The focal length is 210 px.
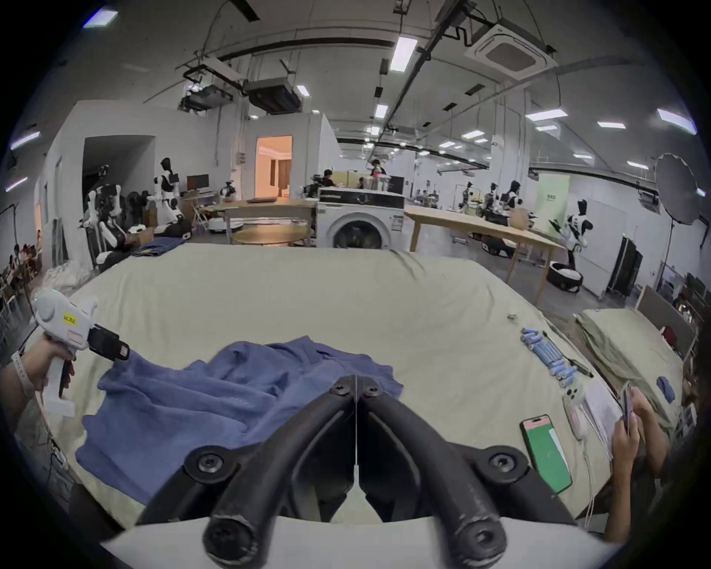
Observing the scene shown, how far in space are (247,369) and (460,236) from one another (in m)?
5.43

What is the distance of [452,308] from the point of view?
570 millimetres

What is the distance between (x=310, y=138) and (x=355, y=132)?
2.54 m

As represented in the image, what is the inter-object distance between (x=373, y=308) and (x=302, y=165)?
612.9cm

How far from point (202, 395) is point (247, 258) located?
26.80 inches

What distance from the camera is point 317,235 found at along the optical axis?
1.41m

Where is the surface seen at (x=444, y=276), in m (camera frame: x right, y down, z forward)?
(0.353, -0.034, 0.786)

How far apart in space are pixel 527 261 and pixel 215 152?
815.0 cm

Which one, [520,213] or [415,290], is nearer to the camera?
[415,290]

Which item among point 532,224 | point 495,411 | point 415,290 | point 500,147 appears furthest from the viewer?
point 500,147

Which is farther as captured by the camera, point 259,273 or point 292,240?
point 292,240

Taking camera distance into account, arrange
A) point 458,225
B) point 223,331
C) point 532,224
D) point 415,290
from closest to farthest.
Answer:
point 223,331 < point 415,290 < point 458,225 < point 532,224

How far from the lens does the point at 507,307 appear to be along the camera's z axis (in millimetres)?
601

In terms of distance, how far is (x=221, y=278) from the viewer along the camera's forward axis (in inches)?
24.73

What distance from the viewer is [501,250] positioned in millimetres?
3416

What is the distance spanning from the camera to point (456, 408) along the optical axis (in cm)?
28.5

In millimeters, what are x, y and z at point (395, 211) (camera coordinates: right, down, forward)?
(265, -486, 1325)

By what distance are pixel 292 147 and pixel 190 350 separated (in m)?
6.41

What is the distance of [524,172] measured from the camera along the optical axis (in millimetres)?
4317

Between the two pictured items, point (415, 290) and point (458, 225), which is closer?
point (415, 290)

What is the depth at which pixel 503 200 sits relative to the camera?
3.23 meters

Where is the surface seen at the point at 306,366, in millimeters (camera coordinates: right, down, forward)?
(-80, 131, 316)

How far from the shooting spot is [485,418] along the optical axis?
25.9 centimetres
